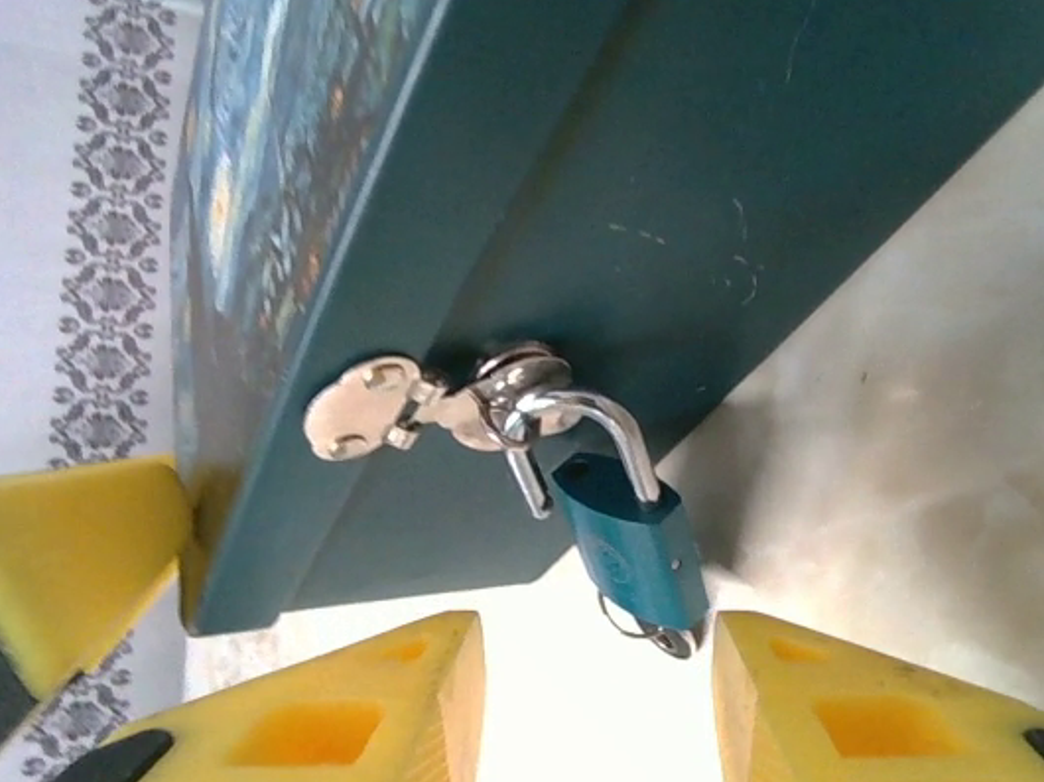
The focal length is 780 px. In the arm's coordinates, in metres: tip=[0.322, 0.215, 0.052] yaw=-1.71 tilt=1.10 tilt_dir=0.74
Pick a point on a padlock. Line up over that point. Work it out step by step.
Padlock: at (631, 542)
Where the gripper would land: (827, 616)
Error right in the picture ≈ -0.014 m
Error up in the picture ≈ 0.011 m
Picture right, in the arm's axes = (cos(yaw), sin(yaw)) = (cos(-1.71), sin(-1.71)) = (-0.139, -0.990)
Picture up, in the arm's axes = (-sin(yaw), cos(yaw)) = (0.990, -0.139)
Move = error right × picture right + error up × picture up = -0.014 × (-0.139, -0.990) + 0.011 × (0.990, -0.139) = (0.013, 0.012) m
Target = tip + move = (0.322, 0.215) + (0.013, 0.012) = (0.335, 0.227) m
Distance to move = √(0.013² + 0.012²) = 0.018 m
Lined up before the move (within 0.02 m)? 0.018 < 0.02, so yes
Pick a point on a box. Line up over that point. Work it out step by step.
Box: at (812, 132)
Where the gripper would land: (827, 616)
Error right in the picture ≈ 0.025 m
Error up in the picture ≈ 0.059 m
Picture right, in the arm's axes = (cos(yaw), sin(yaw)) = (cos(-1.71), sin(-1.71)) = (-0.139, -0.990)
Picture up, in the arm's axes = (-sin(yaw), cos(yaw)) = (0.990, -0.139)
Move = error right × picture right + error up × picture up = 0.025 × (-0.139, -0.990) + 0.059 × (0.990, -0.139) = (0.055, -0.033) m
Target = tip + move = (0.322, 0.215) + (0.055, -0.033) = (0.377, 0.182) m
Distance to move = √(0.055² + (-0.033)²) = 0.064 m
Lined up before the move (within 0.02 m)? 0.064 ≥ 0.02, so no
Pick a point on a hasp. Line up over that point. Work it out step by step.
Hasp: at (391, 408)
Where the gripper would land: (827, 616)
Error right in the picture ≈ -0.016 m
Error up in the picture ≈ 0.029 m
Picture right, in the arm's axes = (cos(yaw), sin(yaw)) = (cos(-1.71), sin(-1.71)) = (-0.139, -0.990)
Picture up, in the arm's axes = (-sin(yaw), cos(yaw)) = (0.990, -0.139)
Move = error right × picture right + error up × picture up = -0.016 × (-0.139, -0.990) + 0.029 × (0.990, -0.139) = (0.031, 0.012) m
Target = tip + move = (0.322, 0.215) + (0.031, 0.012) = (0.353, 0.227) m
Distance to move = √(0.031² + 0.012²) = 0.033 m
Lined up before the move (within 0.02 m)? 0.033 ≥ 0.02, so no
